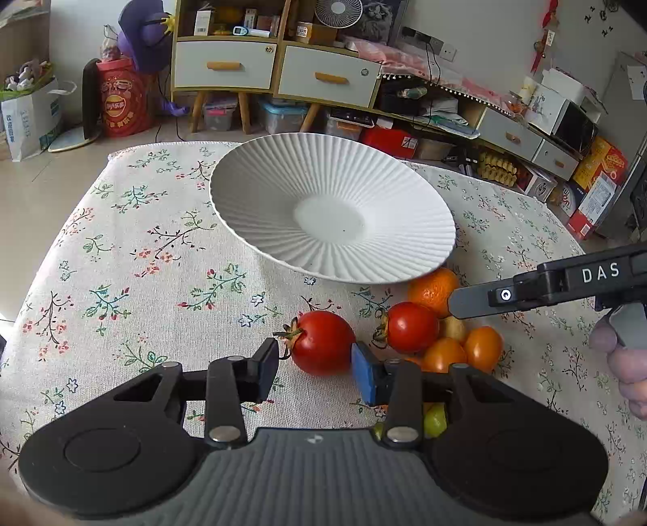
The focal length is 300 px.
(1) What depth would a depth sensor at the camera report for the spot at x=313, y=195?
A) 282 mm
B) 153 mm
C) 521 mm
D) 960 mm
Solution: A) 282 mm
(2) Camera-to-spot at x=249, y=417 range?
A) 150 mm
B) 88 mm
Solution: A) 150 mm
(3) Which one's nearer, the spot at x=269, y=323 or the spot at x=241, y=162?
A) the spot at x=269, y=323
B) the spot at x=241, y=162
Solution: A) the spot at x=269, y=323
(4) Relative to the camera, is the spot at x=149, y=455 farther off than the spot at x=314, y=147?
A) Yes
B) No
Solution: B) No
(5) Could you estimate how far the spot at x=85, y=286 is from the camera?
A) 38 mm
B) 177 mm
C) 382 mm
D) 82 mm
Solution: B) 177 mm
